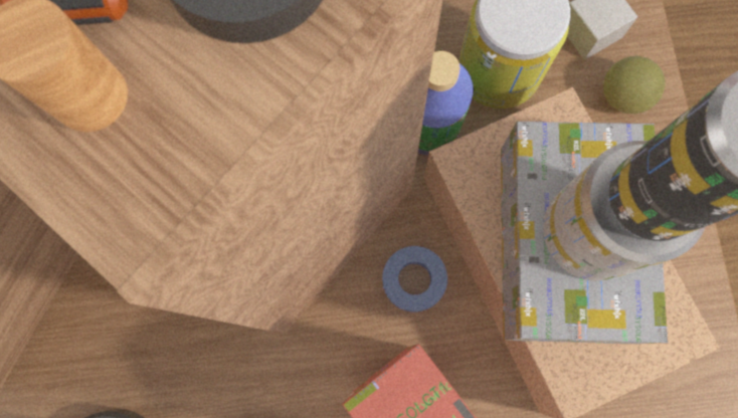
Comparing how far the point at 585,210 and the cube at 598,19 are from the camera, the nearer is the point at 585,210.
The distance between the camera and the can at 708,160 comes out to 29 cm.
The cube at 598,19 and the point at 396,202 are 27 cm apart.
